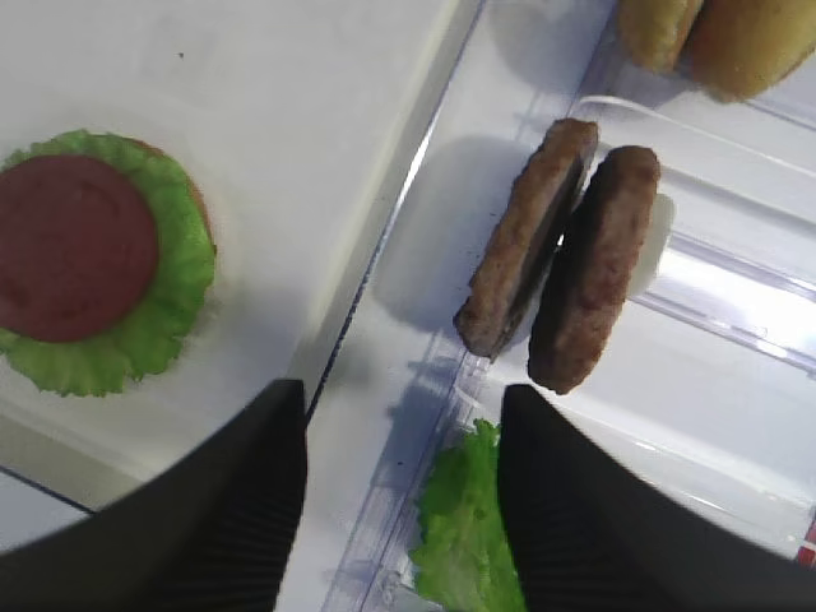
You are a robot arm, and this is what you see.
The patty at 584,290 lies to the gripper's right.
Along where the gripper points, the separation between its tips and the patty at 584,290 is 68 millimeters.
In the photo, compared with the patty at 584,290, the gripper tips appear lower.
